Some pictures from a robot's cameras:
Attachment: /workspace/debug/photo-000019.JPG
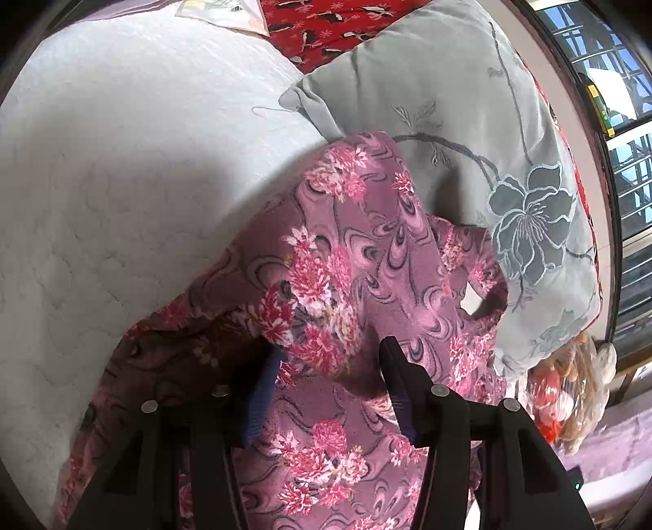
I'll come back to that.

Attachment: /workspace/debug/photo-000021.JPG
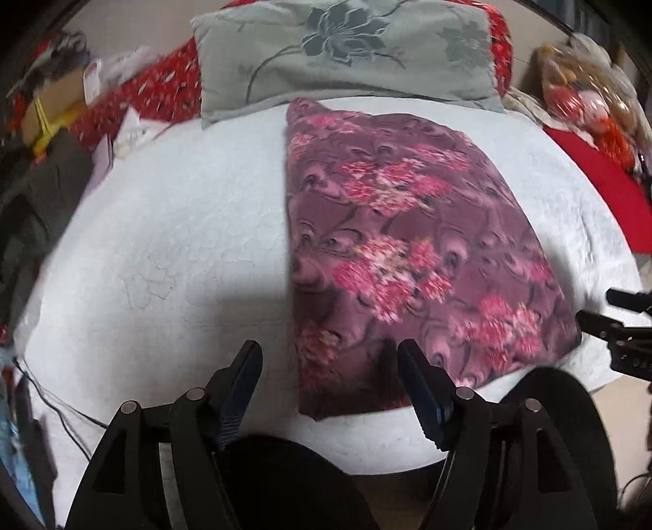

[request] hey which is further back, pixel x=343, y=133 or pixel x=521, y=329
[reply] Pixel x=343, y=133
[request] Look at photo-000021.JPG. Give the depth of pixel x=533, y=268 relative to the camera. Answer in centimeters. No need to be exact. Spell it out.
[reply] Sixteen centimetres
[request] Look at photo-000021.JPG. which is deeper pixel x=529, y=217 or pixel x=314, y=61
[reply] Pixel x=314, y=61
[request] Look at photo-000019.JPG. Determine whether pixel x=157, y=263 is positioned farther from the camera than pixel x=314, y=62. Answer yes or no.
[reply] No
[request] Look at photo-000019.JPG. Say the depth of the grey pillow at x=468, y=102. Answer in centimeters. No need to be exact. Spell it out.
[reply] Seventeen centimetres
